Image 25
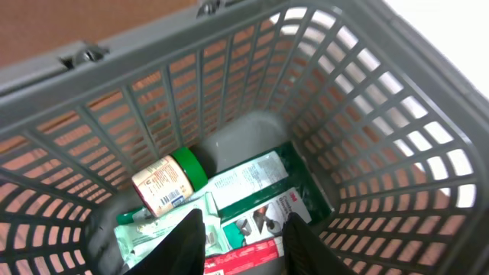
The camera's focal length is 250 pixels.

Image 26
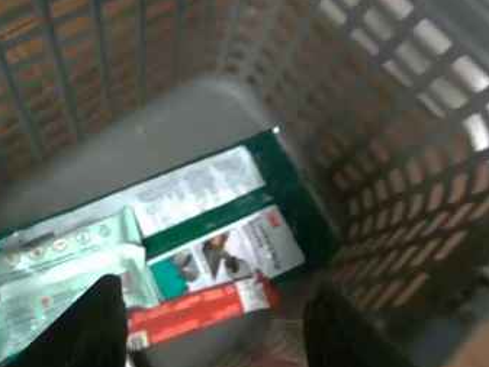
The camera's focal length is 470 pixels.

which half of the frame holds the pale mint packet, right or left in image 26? Left.
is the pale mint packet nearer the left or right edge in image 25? Left.
